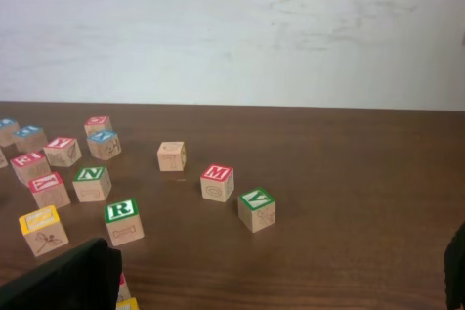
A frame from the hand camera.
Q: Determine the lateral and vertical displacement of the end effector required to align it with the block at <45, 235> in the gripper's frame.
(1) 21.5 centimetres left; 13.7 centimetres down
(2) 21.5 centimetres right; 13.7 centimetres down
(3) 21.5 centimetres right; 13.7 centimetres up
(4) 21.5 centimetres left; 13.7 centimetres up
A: 1
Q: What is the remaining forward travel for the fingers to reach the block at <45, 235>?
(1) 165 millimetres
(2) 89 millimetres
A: 1
